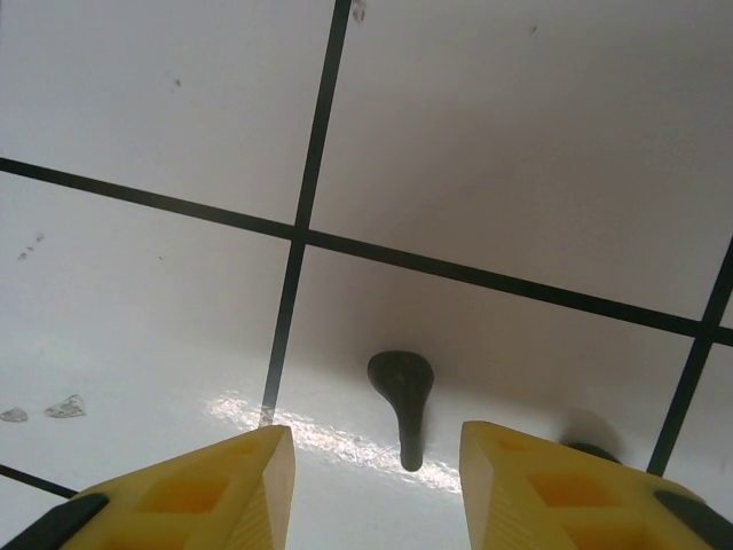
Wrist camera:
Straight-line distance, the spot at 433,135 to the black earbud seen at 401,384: 6.0 cm.
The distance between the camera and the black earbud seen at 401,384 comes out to 10.8 cm.
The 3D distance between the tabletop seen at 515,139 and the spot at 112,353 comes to 12.7 cm.
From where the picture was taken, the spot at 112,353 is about 13.5 cm away.
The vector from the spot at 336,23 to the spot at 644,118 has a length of 7.4 cm.
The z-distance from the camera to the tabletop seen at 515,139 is 10.5 cm.
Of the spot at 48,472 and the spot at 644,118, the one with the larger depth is the spot at 48,472.
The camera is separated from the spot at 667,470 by 10.9 cm.
